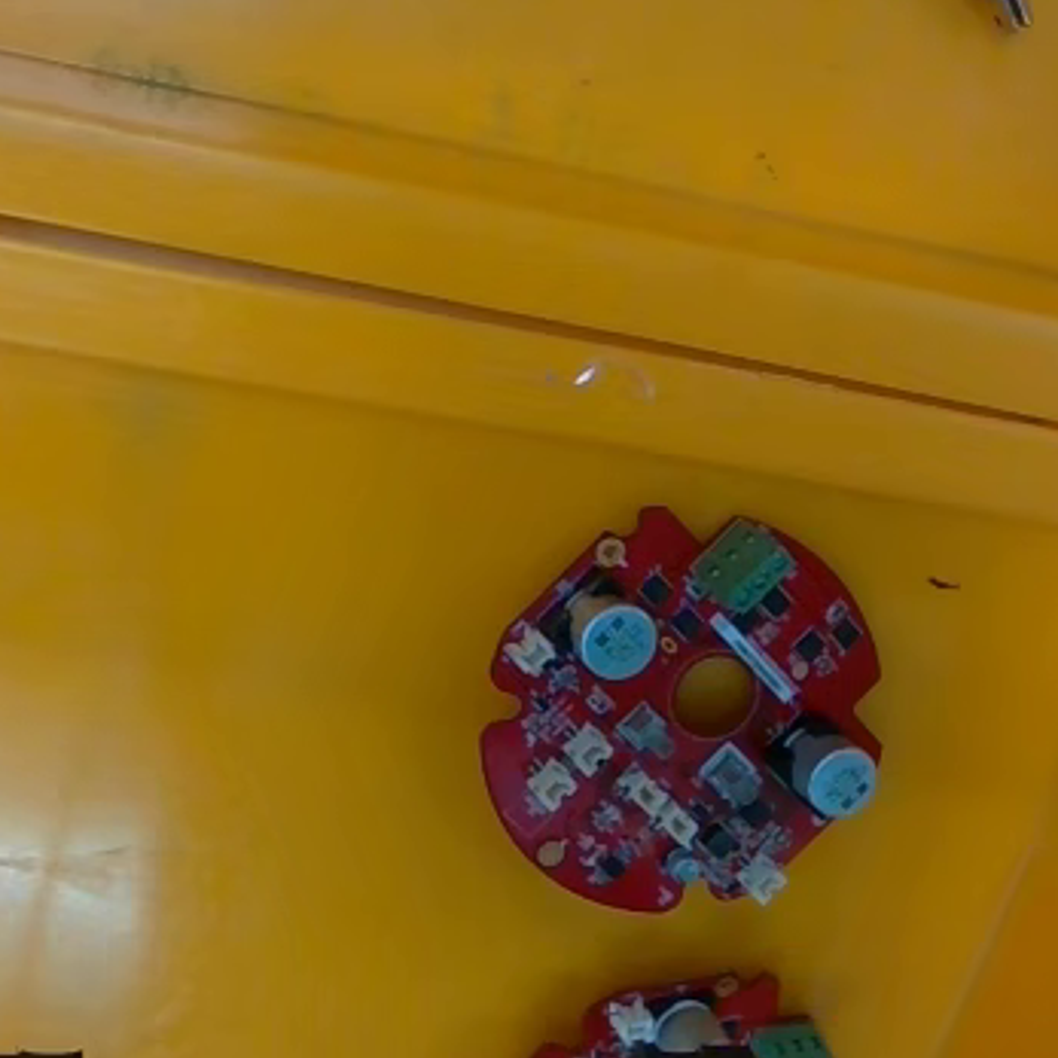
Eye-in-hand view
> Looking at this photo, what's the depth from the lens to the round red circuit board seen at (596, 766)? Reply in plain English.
The round red circuit board seen at (596, 766) lies at roughly 26.0 cm from the camera.
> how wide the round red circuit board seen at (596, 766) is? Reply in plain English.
The round red circuit board seen at (596, 766) is roughly 9.1 cm across.
